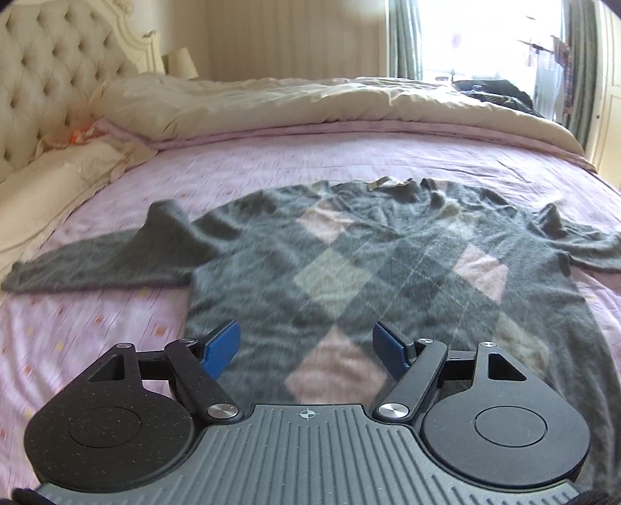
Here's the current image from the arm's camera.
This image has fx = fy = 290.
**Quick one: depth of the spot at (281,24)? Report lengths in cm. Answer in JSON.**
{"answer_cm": 168.9}

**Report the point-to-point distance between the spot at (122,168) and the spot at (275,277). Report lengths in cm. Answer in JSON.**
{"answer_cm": 62.3}

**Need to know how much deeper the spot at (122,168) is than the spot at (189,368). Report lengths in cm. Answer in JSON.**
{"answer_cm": 52.9}

